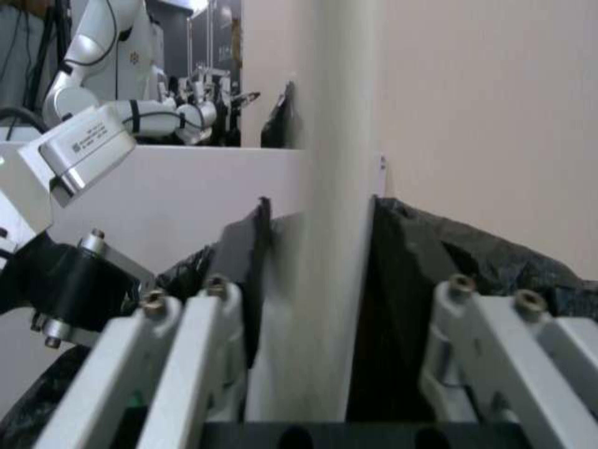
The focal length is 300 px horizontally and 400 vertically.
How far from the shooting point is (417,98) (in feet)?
3.044

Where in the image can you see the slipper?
(317, 249)

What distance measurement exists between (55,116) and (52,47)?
4.475ft

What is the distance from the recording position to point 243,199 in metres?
0.730

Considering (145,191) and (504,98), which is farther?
(504,98)

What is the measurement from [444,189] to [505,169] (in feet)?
0.526

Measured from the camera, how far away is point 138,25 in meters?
1.048

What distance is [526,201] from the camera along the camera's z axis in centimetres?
72.6

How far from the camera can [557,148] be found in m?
0.672

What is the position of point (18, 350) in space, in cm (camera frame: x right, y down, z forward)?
(-49.3, 16.5, 52.7)

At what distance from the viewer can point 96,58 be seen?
0.855 metres

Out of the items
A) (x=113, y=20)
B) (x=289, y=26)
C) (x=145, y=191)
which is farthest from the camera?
(x=289, y=26)

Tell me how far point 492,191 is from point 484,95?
18.7 cm

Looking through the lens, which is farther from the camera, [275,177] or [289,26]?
[289,26]

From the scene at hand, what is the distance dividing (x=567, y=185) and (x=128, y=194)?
3.029 ft

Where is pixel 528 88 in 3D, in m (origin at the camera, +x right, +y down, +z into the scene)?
(0.532, -0.239, 0.704)

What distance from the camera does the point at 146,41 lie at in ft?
3.581

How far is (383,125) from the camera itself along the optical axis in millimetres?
1034
